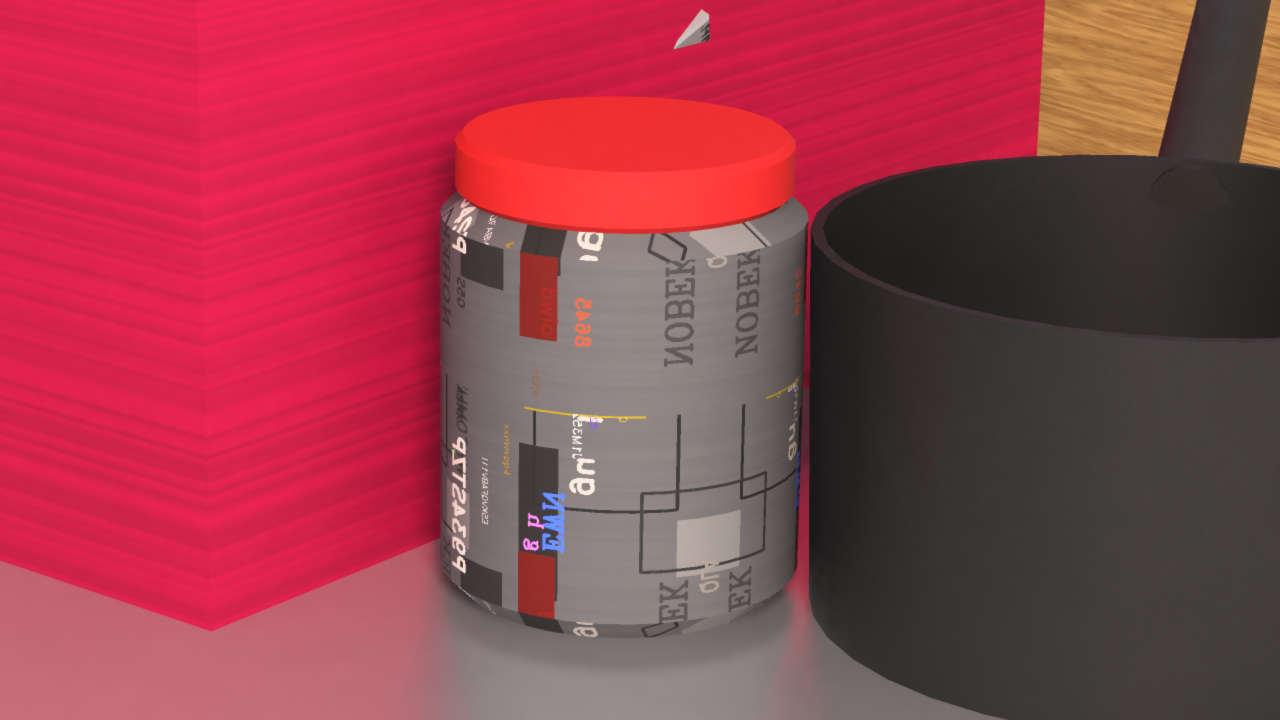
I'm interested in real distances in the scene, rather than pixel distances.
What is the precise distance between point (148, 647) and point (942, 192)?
9.34 inches

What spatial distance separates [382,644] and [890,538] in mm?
126

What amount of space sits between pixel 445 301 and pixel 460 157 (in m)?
0.04

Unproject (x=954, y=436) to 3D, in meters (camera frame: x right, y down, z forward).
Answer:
(0.071, 0.017, 0.747)

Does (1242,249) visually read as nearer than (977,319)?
No

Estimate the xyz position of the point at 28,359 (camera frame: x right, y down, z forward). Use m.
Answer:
(-0.151, 0.000, 0.821)

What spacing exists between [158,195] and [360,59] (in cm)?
6.2

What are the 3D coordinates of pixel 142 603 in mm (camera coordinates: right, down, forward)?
(-122, 60, 815)

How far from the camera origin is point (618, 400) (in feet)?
2.55

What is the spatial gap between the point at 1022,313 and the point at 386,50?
0.625 ft

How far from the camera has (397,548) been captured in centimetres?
85.3

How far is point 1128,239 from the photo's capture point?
883 mm

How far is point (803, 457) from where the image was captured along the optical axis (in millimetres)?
933

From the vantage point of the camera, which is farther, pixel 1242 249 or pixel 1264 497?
pixel 1242 249

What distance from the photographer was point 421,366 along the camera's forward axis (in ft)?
2.78

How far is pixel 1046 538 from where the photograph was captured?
741 millimetres

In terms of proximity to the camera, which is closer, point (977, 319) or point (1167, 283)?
point (977, 319)

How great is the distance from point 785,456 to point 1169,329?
0.14 metres

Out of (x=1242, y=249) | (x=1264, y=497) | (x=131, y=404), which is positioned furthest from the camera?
(x=1242, y=249)

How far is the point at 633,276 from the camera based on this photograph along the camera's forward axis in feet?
2.52

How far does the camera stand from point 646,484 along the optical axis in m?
0.79

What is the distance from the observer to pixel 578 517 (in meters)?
0.79

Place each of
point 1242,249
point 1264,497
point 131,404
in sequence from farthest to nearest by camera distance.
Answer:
point 1242,249
point 131,404
point 1264,497
